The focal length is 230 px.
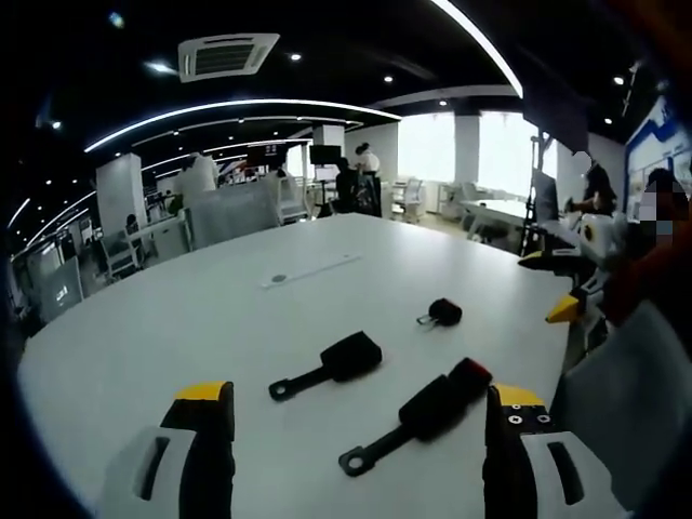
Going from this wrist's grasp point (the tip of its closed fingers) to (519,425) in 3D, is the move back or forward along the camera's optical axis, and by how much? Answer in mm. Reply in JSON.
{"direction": "back", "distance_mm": 59}

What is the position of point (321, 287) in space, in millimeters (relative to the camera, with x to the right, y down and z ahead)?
(-81, 20, 512)

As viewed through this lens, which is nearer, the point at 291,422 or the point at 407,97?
the point at 291,422

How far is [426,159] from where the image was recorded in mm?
4323

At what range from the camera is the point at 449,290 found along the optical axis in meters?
0.48

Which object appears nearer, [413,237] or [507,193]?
[413,237]

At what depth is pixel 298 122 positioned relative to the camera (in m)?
5.30

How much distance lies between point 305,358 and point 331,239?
595mm

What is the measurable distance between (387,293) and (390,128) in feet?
18.80

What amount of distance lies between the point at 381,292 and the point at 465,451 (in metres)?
0.35

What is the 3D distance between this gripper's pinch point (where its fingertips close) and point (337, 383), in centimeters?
18.1

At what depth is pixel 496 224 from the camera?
7.352 ft

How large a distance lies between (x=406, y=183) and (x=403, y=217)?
0.82 meters

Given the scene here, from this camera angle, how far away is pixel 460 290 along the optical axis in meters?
0.48

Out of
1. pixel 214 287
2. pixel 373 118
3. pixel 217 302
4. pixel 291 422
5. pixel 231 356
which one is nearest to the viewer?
pixel 291 422

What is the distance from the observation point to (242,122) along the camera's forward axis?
416.8 cm

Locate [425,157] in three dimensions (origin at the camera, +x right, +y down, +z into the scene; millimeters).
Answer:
(1469, -2627, 4325)

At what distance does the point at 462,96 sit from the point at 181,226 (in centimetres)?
522.8

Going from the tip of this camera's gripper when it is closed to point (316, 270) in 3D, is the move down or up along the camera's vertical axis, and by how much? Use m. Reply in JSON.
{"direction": "up", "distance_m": 0.078}

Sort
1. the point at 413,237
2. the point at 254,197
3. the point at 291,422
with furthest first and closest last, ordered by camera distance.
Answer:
the point at 254,197 > the point at 413,237 > the point at 291,422

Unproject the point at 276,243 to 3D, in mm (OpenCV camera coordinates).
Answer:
(-315, -133, 840)

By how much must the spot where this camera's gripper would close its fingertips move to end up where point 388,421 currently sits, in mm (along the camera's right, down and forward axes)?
(31, 103, 106)

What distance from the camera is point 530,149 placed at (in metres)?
2.60

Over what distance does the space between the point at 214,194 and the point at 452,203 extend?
416.3 cm

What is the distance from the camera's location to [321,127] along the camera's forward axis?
218.28 inches

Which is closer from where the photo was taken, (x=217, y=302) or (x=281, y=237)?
(x=217, y=302)

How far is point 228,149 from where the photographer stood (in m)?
5.20
